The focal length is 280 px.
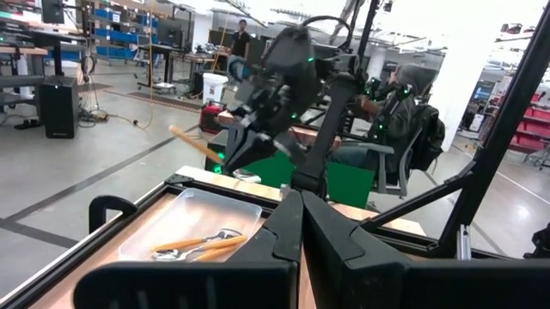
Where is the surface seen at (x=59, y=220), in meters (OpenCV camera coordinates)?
(-1.441, 0.422, 1.825)

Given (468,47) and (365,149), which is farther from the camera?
(468,47)

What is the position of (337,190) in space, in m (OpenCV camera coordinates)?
(0.363, 0.206, 1.672)

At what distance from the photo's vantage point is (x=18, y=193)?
6.578 ft

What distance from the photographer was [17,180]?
2147 mm

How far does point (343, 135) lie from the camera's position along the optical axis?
1.822 m

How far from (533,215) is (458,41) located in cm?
276.5

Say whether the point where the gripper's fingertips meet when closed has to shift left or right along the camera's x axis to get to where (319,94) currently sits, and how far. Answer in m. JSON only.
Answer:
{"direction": "right", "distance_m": 0.060}

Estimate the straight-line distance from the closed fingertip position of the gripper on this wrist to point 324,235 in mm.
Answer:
37

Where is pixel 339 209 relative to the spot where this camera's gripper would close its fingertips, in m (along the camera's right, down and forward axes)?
(0.175, 0.137, 0.719)

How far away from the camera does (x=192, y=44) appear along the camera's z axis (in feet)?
16.656

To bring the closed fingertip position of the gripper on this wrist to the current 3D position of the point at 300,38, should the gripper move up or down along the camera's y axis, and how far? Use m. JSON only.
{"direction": "up", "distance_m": 0.194}

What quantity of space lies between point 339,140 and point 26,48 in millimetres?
3459

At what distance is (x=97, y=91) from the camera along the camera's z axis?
16.304 feet

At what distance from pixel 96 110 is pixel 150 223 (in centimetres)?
403.7

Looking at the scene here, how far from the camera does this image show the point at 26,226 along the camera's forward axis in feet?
5.645

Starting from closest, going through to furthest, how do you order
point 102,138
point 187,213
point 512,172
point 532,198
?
point 187,213 → point 102,138 → point 532,198 → point 512,172

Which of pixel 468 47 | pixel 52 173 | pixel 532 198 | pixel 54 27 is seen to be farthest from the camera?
pixel 468 47

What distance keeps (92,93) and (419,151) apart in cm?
490.3

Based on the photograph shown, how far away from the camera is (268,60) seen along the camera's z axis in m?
0.407

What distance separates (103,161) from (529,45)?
307.1cm

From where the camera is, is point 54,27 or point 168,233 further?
point 54,27

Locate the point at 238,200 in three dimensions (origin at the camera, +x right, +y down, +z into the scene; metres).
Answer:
(-0.106, 0.121, 0.769)

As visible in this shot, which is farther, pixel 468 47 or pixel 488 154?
pixel 468 47

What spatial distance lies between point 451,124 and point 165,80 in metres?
5.189

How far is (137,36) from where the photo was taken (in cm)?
511.8

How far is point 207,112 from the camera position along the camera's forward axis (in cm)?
386.9
